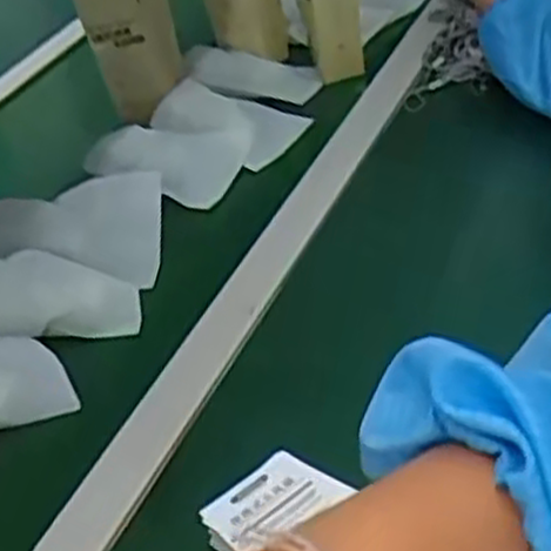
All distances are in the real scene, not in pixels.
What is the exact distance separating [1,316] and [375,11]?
0.542 metres

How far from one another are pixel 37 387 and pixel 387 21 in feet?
1.901

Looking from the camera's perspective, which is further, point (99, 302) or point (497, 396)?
point (99, 302)

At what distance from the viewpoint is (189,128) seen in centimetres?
81.9

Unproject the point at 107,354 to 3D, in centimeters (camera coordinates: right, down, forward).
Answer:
(-11.6, 5.5, 62.9)

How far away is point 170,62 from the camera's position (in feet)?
2.828

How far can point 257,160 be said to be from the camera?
80.4cm

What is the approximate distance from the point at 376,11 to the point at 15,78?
0.375 metres

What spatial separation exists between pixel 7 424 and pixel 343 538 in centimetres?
34.7

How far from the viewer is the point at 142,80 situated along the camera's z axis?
86.3cm

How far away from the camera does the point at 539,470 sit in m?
0.277

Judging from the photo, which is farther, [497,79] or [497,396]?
[497,79]

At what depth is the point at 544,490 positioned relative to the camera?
277 millimetres

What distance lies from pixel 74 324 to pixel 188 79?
314 millimetres

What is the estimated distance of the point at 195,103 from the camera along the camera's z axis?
83.4 centimetres

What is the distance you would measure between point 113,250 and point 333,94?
1.093 feet

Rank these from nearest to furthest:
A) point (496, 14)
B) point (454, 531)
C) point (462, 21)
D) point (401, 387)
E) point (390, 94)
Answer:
1. point (454, 531)
2. point (401, 387)
3. point (496, 14)
4. point (462, 21)
5. point (390, 94)

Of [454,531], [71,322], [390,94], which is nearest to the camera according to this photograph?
[454,531]

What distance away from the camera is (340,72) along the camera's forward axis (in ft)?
2.972

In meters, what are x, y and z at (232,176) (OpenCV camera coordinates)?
(-0.036, -0.083, 0.783)

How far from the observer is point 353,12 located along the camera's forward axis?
0.869 m

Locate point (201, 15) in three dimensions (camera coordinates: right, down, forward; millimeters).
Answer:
(-73, -258, 934)

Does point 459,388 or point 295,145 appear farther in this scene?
point 295,145
